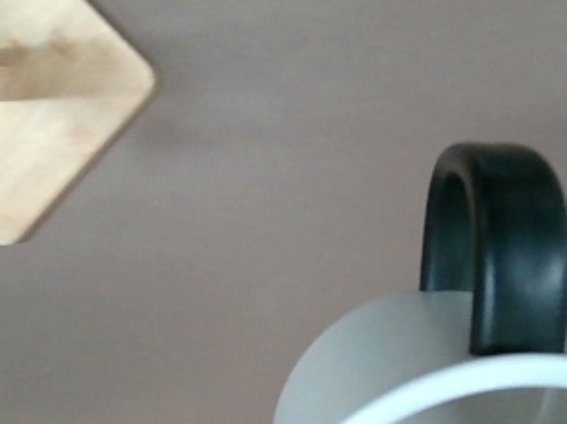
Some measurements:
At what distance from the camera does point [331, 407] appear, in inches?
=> 5.1 inches
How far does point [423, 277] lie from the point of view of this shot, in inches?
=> 7.0 inches
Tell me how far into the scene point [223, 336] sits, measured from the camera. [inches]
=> 19.6 inches
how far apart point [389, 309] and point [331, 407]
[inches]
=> 1.5 inches
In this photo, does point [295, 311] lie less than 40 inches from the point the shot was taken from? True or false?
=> true
